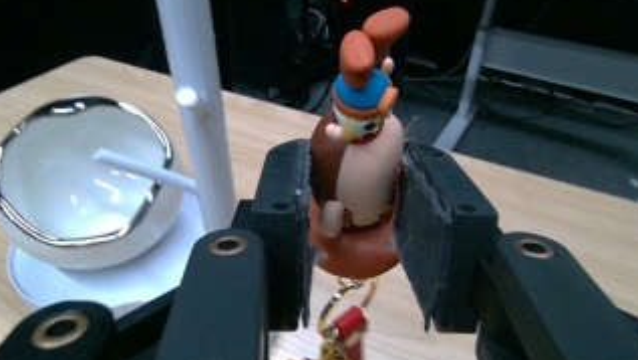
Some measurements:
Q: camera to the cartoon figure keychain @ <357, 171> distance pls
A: about 9.4cm
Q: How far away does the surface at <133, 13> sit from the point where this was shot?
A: about 140.8cm
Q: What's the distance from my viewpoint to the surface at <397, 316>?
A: about 33.1cm
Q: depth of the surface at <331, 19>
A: about 190.9cm
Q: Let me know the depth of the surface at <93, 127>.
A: about 34.4cm
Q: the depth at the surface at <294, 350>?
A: about 31.0cm
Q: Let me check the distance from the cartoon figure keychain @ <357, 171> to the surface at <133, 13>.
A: about 155.0cm
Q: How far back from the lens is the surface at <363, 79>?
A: about 8.3cm
